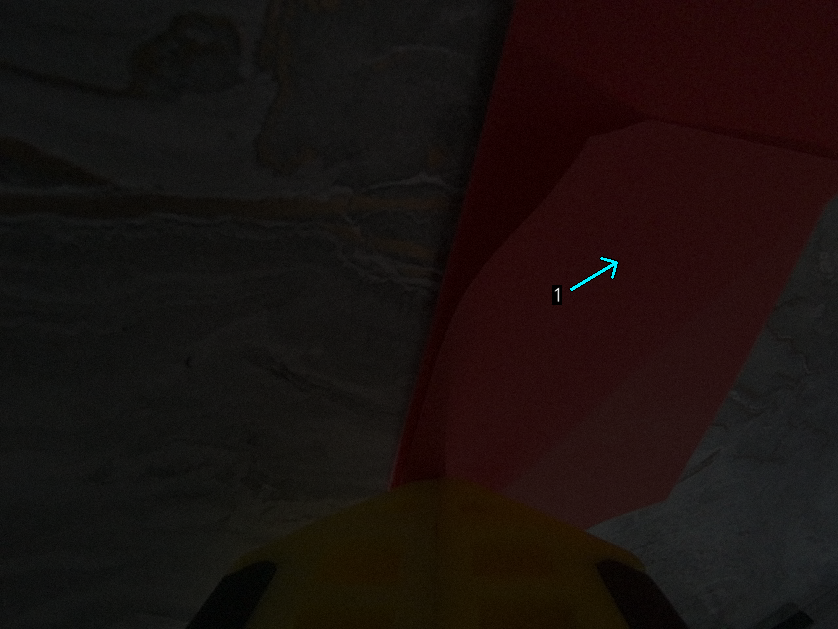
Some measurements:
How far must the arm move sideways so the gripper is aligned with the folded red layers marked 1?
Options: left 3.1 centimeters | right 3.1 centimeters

right 3.1 centimeters

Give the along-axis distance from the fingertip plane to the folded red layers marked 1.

1.4 centimeters

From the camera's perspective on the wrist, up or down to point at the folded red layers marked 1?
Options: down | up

up

